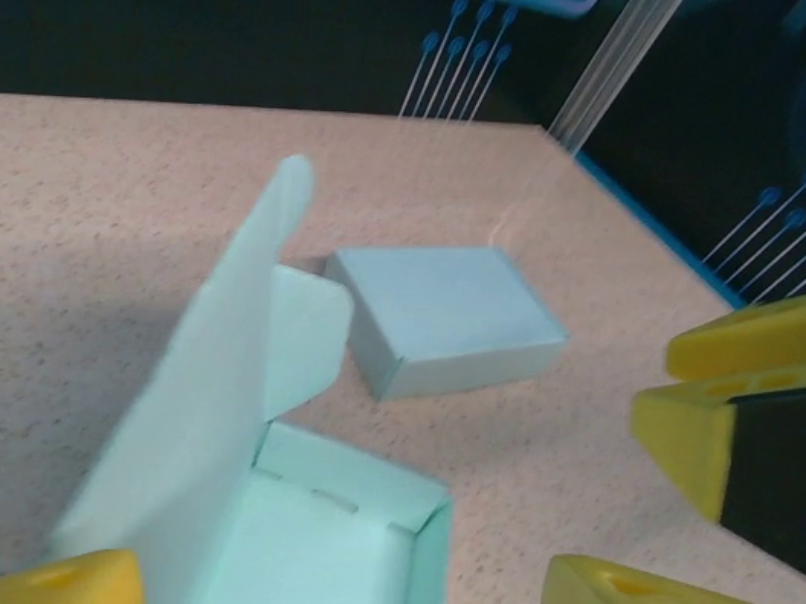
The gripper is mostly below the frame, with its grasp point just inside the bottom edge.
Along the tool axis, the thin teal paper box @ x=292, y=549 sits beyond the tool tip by 0.159 m.
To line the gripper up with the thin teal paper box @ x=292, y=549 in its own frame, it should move 0.026 m left and 0.148 m down.
